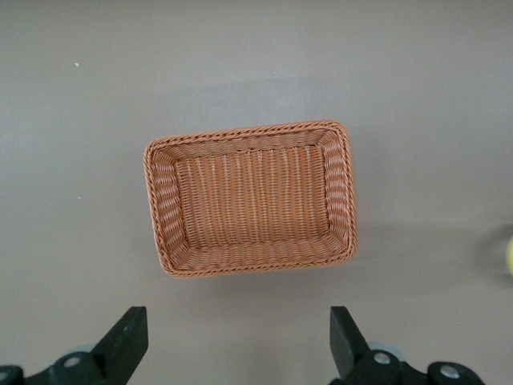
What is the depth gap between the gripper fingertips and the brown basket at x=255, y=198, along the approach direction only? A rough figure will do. Approx. 418 millimetres
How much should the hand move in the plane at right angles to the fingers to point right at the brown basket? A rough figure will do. Right: 3 millimetres; up: 21 millimetres
